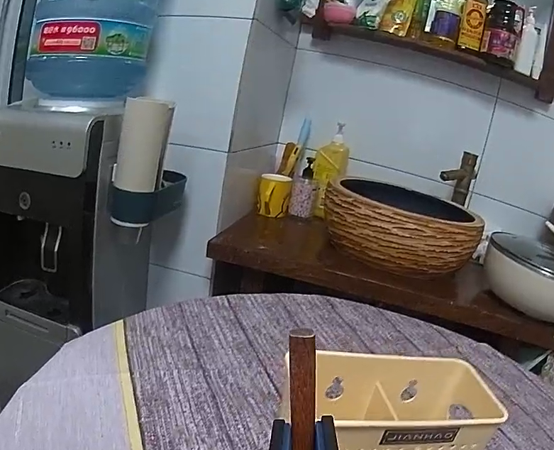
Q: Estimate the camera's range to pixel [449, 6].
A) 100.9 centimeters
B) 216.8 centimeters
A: A
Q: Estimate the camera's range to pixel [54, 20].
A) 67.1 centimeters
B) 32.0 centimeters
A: A
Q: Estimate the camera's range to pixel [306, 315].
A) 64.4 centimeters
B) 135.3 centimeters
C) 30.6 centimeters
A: A
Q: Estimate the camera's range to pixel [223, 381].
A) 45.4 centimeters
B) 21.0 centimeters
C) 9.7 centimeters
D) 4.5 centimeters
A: A
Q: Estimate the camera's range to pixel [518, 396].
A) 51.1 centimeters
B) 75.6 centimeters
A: A
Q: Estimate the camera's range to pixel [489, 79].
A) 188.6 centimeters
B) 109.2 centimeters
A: B
